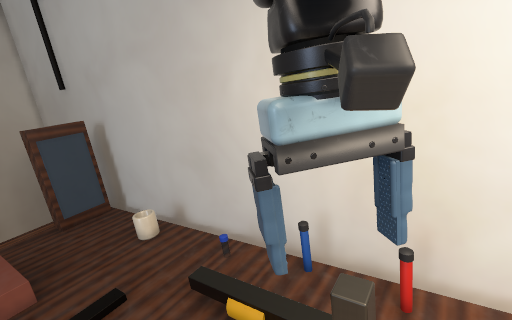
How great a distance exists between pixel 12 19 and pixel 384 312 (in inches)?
89.12

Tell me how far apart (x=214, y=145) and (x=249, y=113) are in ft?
0.64

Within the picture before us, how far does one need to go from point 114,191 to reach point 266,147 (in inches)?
59.07

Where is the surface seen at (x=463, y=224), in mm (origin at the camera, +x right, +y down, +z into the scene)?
(442, 137, 570)

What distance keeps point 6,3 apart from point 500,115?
7.563 feet

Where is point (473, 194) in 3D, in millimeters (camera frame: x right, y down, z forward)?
(442, 70, 544)

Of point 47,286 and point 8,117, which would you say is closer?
point 47,286

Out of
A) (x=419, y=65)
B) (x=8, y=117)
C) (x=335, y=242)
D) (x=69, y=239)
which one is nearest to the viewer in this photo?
(x=419, y=65)

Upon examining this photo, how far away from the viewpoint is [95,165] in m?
1.27

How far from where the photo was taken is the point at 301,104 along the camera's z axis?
171 mm

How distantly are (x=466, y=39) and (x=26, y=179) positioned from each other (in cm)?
223.9

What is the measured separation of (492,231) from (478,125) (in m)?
0.22

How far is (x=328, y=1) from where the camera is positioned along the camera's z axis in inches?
6.13

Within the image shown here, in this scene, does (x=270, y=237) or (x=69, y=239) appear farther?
(x=69, y=239)

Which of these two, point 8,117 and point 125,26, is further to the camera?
point 8,117

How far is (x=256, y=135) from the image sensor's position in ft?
2.65

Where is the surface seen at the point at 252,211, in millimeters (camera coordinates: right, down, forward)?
(-12, 176, 914)

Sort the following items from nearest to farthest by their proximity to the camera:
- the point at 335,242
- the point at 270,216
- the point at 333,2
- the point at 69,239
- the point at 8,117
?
1. the point at 333,2
2. the point at 270,216
3. the point at 335,242
4. the point at 69,239
5. the point at 8,117

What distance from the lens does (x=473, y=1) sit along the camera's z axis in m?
0.46

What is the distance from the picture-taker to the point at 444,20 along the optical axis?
19.30 inches

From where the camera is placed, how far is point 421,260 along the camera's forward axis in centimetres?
64.2

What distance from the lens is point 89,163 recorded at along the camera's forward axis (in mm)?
1246

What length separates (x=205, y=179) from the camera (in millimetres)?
1004
